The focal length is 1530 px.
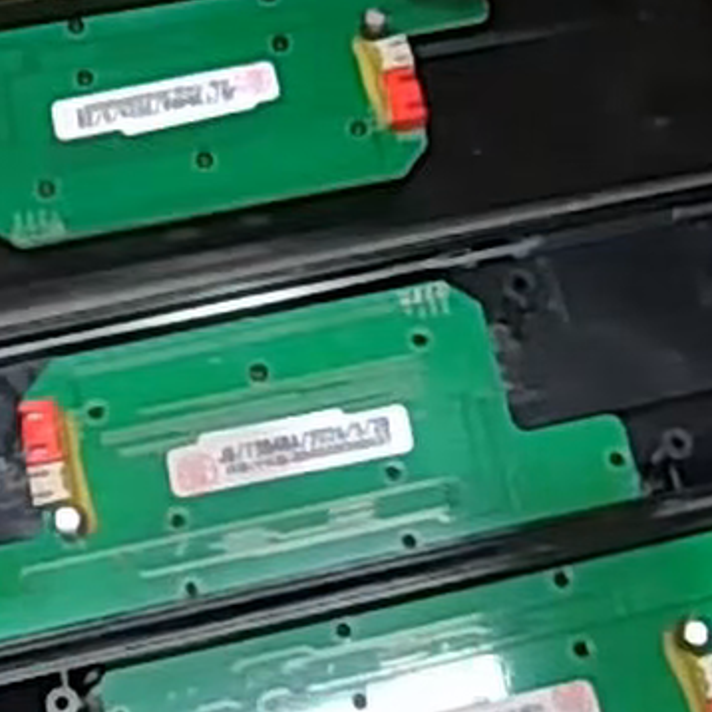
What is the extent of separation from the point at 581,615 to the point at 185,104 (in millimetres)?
137

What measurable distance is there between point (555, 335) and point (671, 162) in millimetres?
49

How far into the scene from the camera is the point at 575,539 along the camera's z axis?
0.307 meters

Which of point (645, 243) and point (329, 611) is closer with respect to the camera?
point (329, 611)

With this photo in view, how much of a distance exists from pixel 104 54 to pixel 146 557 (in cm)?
11.3

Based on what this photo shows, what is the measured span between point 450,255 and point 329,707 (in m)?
0.099

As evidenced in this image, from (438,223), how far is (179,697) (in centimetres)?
11.4

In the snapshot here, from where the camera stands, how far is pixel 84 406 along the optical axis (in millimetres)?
310

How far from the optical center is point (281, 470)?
1.013 feet

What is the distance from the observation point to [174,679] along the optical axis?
11.65 inches

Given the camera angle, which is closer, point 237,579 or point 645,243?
point 237,579

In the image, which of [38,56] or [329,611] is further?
[38,56]

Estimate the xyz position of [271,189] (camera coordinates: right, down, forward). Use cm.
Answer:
(-1.8, -3.6, 32.9)

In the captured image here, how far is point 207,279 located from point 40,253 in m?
0.036

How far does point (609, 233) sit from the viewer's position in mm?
334

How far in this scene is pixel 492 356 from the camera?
317 millimetres

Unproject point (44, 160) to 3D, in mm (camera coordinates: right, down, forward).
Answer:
(-67, -42, 327)

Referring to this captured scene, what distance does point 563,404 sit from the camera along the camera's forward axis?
1.056 feet

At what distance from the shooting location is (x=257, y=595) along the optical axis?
30.1 centimetres

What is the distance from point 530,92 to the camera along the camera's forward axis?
0.343m

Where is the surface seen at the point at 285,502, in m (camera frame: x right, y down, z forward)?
(-0.014, 0.029, 0.307)
